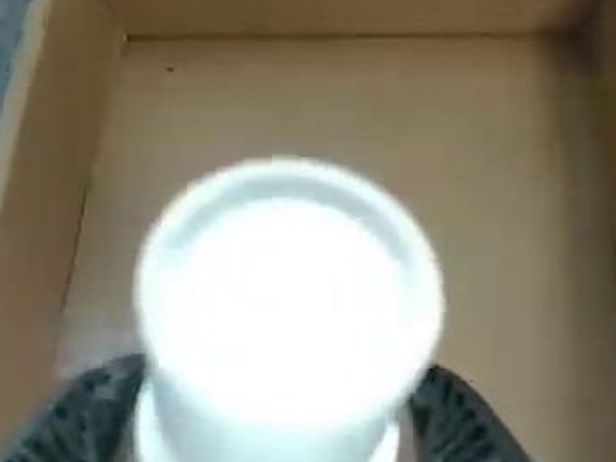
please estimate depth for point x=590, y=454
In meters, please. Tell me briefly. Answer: Approximately 0.185m.
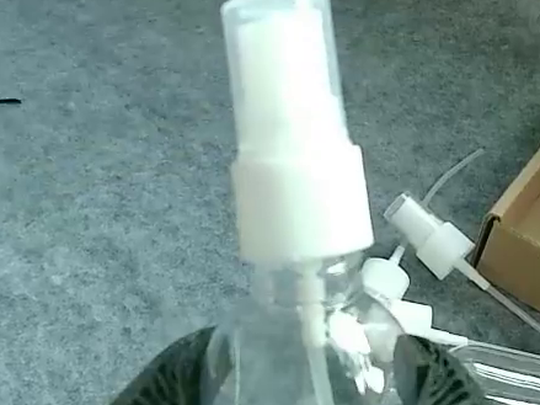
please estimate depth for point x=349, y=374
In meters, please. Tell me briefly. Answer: Approximately 0.101m.
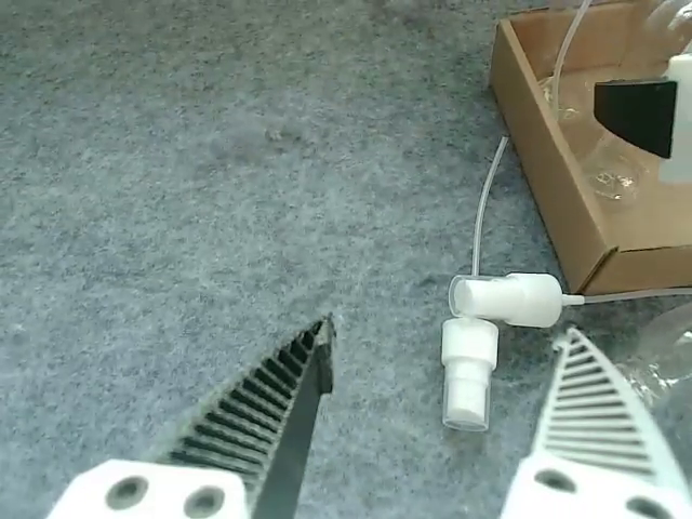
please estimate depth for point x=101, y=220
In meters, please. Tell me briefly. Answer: Approximately 0.263m.
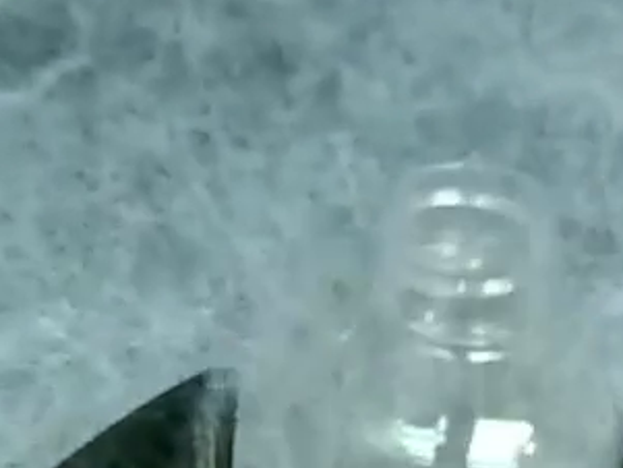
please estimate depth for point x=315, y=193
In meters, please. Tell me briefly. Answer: Approximately 0.123m.
